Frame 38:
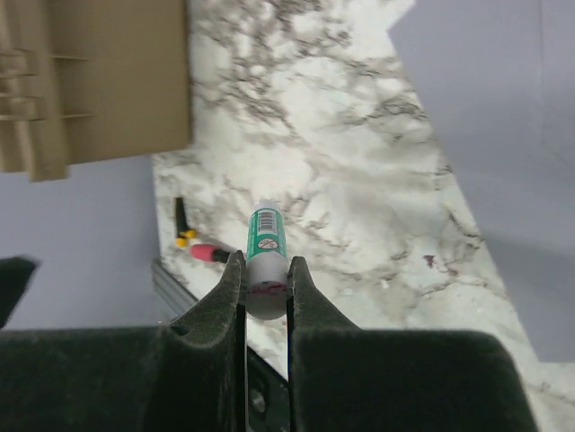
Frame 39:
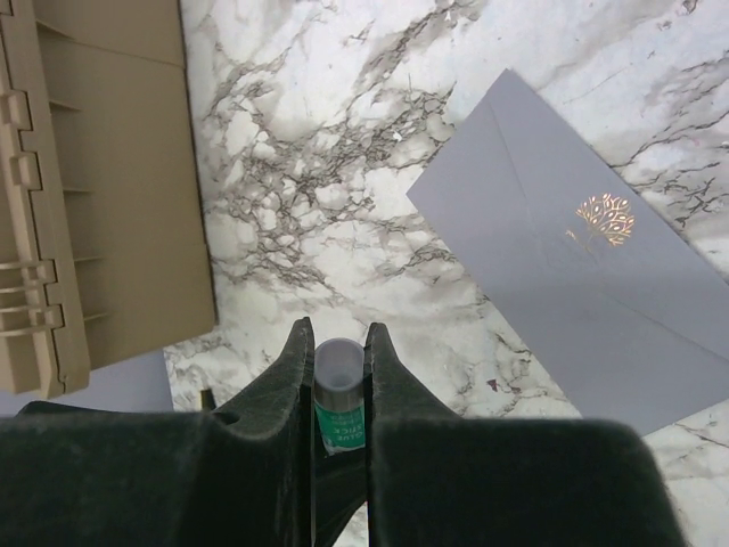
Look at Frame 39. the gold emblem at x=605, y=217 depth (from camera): 25.6 cm.
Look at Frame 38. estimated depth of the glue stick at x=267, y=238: 16.3 cm.
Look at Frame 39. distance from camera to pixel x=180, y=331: 49.5 cm.
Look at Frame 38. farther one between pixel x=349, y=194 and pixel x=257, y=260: Pixel x=349, y=194.
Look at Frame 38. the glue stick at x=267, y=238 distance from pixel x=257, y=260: 1.8 cm.
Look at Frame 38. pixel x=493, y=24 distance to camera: 18.2 cm.
